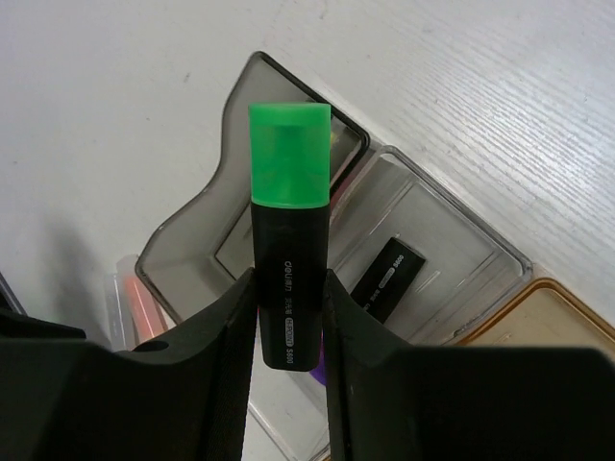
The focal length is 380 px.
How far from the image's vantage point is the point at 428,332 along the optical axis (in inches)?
8.94

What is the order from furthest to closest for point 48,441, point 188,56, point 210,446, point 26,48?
point 26,48
point 188,56
point 210,446
point 48,441

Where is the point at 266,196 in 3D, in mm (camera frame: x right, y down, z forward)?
(-13, -13, 122)

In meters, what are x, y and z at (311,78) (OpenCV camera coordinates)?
(0.003, -0.104, 0.247)

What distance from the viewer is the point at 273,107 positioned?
111mm

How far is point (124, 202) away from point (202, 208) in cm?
13.3

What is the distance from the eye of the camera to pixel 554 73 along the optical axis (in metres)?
0.187

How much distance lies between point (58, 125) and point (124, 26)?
13.0 cm

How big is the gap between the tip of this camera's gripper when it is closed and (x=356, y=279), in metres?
0.103

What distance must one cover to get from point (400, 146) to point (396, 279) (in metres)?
0.080

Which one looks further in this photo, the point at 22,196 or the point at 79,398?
the point at 22,196

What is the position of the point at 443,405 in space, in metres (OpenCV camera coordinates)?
(0.011, 0.014, 0.031)

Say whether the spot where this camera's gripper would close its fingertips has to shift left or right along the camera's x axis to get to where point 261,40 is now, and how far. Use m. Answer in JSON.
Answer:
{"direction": "left", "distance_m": 0.026}

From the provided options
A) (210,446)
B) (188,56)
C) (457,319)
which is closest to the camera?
(210,446)

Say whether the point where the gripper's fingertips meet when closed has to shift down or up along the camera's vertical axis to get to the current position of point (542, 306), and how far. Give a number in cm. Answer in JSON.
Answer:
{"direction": "down", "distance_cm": 2.1}

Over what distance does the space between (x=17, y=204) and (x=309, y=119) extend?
0.460 meters

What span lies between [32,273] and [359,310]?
46.5 cm

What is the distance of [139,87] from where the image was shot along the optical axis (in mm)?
319

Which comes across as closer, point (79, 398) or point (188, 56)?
point (79, 398)

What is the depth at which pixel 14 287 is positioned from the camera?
44.8 centimetres

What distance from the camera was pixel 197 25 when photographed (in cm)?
28.5

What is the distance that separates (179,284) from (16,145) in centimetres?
31.4

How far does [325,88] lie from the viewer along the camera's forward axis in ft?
0.798

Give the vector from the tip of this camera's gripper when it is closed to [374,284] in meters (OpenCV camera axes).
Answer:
(0.046, 0.012, 0.074)

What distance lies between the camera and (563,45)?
18.4cm

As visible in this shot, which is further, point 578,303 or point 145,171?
point 145,171

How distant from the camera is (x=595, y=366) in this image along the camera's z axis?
0.107 feet
